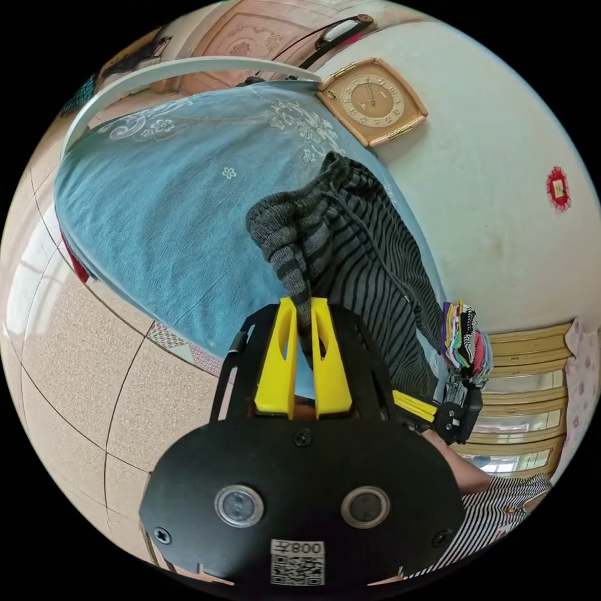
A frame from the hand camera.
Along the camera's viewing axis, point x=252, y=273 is 24.7 cm out.
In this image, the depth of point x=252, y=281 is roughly 24.5 cm.
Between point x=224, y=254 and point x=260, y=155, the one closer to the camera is point x=224, y=254.
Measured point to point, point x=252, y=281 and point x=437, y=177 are 118.2 cm apart.
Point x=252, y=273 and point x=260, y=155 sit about 26.0 cm from each other.
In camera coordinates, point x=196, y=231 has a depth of 19.9 cm.
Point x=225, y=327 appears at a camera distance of 22.1 cm.
